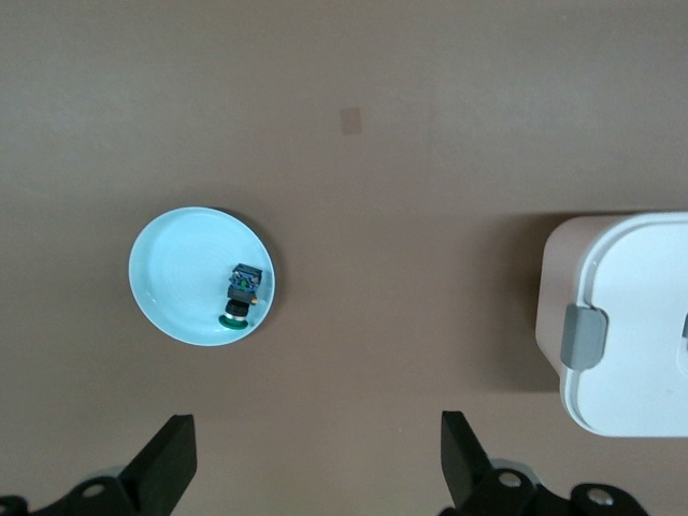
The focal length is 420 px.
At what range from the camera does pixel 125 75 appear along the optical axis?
48.2cm

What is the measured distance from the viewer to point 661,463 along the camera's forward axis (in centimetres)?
62.2

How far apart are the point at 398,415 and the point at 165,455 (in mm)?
519

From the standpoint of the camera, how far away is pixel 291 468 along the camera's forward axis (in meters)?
0.625

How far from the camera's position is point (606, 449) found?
2.018 feet

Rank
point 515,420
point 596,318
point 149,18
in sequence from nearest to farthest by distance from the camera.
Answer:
point 596,318
point 149,18
point 515,420

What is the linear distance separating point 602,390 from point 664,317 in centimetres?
9.1

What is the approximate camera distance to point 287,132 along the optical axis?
0.498m

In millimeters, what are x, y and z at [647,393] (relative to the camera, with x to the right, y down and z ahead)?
(300, 131, 412)

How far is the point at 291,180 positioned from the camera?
513 mm

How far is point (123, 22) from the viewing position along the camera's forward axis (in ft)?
1.532

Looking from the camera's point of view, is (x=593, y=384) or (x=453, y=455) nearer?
(x=453, y=455)

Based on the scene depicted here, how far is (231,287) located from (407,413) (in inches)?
12.11

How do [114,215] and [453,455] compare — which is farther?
[114,215]

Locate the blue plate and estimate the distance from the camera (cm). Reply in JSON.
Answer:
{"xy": [171, 274], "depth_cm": 54.4}

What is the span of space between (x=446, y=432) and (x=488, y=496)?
42mm

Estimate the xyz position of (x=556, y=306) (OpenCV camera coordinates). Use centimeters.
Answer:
(22.8, 4.8, 45.1)

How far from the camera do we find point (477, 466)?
11.4 centimetres
